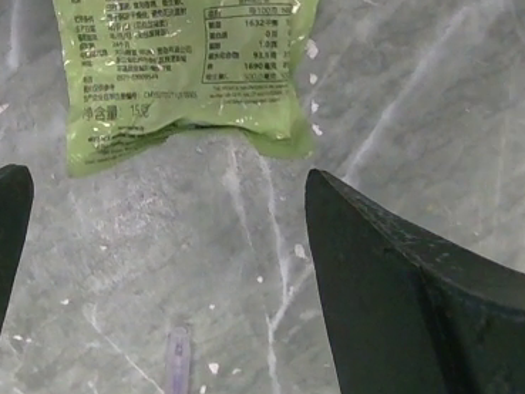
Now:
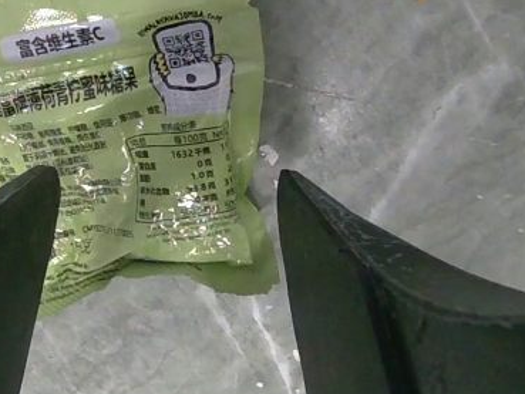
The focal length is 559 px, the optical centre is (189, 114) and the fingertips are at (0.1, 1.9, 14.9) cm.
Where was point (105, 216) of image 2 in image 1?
[168, 83]
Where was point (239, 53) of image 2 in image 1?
out of view
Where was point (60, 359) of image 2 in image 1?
[83, 237]
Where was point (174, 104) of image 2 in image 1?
out of view
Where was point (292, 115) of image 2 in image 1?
[335, 15]
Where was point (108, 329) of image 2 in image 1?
[136, 208]
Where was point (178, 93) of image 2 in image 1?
out of view
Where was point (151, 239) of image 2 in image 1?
[213, 100]
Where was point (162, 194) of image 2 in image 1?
[232, 57]
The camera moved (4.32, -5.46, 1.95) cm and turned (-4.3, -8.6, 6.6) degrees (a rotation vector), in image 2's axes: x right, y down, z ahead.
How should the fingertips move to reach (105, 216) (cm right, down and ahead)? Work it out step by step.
Match in image 1: (168, 83)
Lens distortion: small
With the camera's turn undone = (168, 83) rotated by (4.3, 8.6, -6.6) degrees = (246, 38)
Disparity in y = 38 - 216 = -178 px
Pixels from centre = 38 - 114 = -76 px
Depth = (focal length × move down - pixels from centre × move ahead) / disparity = (559 × (-5.46) - (-76) × 1.95) / (-178) = (-3052.14 - (-148.2)) / (-178) = -2903.94 / (-178) = 16.3 cm
Right of the camera = (x - centre x) × depth / focal length = (105 - 189) × 16.3 / 559 = -2.4 cm
Down from the camera = (y - centre y) × depth / focal length = (216 - 114) × 16.3 / 559 = 3.0 cm
From the fingertips = (right, down, depth) - fingertips = (-2.4, 3.0, 16.3) - (0.1, 1.9, 14.9) = (-2.5, 1.1, 1.4) cm
If I closed now, would that point be between the fingertips? maybe
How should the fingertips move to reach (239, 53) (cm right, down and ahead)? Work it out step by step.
Match in image 1: out of view, so can't triangulate
Depth ≈ 14.0 cm
Right of the camera = (x - centre x) × depth / focal length = (239 - 189) × 14.0 / 559 = 1.3 cm
Down from the camera = (y - centre y) × depth / focal length = (53 - 114) × 14.0 / 559 = -1.5 cm
From the fingertips = (right, down, depth) - fingertips = (1.3, -1.5, 14.0) - (0.1, 1.9, 14.9) = (1.2, -3.4, -0.9) cm
If I closed now, would that point be between the fingertips? no
